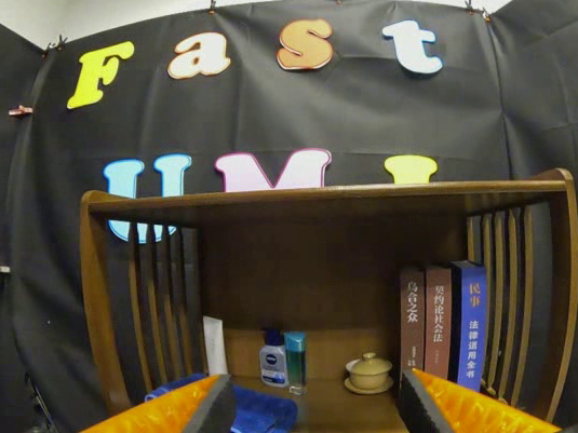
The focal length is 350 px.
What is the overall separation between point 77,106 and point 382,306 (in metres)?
1.339

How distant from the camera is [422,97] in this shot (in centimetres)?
106.4

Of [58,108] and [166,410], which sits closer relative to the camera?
[166,410]

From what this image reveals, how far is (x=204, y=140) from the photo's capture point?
1099mm

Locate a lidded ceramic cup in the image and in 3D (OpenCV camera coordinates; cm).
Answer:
[368,371], at (13.0, 29.9, 53.0)

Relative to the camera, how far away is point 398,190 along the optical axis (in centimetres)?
32.8

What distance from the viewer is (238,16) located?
1.169 meters

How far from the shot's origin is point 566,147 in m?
0.804

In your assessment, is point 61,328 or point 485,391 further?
point 61,328

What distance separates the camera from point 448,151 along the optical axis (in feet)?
3.377

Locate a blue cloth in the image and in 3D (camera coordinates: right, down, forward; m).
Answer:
(255, 428), at (-0.049, 0.306, 0.372)

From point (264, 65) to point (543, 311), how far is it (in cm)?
128.4

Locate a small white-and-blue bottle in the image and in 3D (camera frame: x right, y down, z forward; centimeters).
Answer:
(272,360), at (-3.4, 30.2, 60.2)

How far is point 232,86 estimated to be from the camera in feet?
3.676

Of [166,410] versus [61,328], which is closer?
[166,410]

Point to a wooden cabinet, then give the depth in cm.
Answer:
(325, 260), 66.5 cm

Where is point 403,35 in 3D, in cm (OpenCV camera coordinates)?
(40.9, -78.5, 110.9)

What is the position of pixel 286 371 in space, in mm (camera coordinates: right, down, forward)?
(-8, 324, 588)

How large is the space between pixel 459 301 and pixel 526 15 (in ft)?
4.206

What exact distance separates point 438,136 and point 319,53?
528mm

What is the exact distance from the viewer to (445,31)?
43.17 inches
